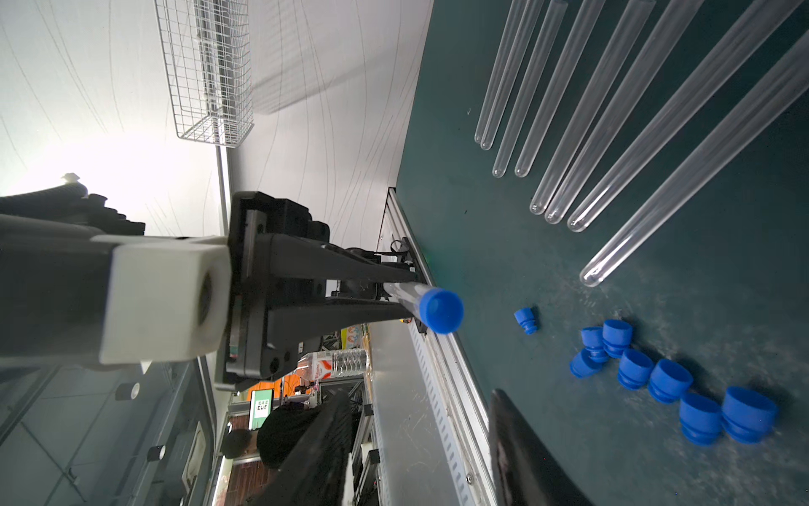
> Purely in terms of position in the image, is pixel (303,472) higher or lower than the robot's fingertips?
Lower.
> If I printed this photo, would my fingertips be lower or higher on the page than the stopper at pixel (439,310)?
Lower.
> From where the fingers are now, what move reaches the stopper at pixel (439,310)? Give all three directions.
0.8cm right / 2.2cm up / 2.1cm forward.
